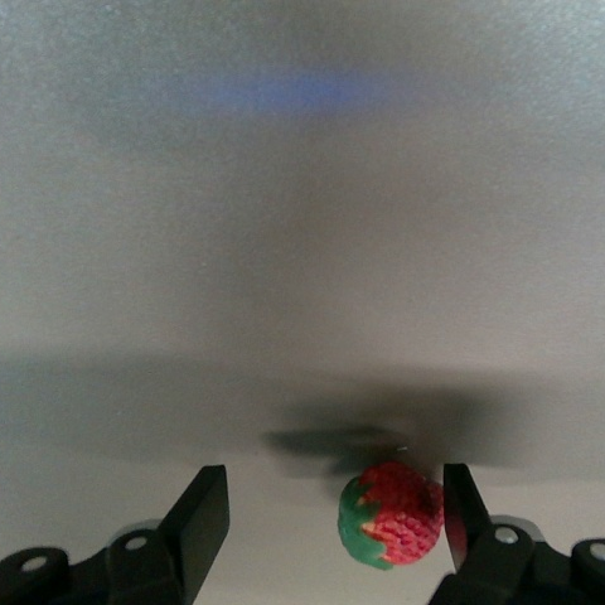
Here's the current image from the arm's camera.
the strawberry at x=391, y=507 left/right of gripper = right
